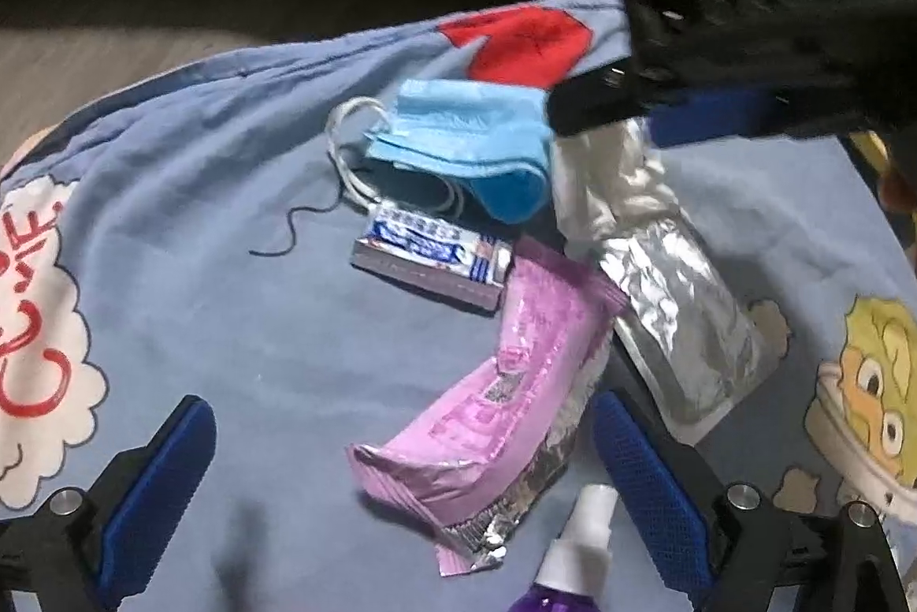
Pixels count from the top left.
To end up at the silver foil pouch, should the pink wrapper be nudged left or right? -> right
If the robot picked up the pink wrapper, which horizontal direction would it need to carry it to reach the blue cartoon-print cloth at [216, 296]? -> left
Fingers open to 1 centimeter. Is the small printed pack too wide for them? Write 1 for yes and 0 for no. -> 1
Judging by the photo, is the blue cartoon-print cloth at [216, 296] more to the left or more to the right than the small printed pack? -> left
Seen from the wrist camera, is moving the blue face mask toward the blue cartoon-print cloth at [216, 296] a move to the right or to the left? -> left
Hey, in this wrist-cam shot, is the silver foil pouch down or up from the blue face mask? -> down
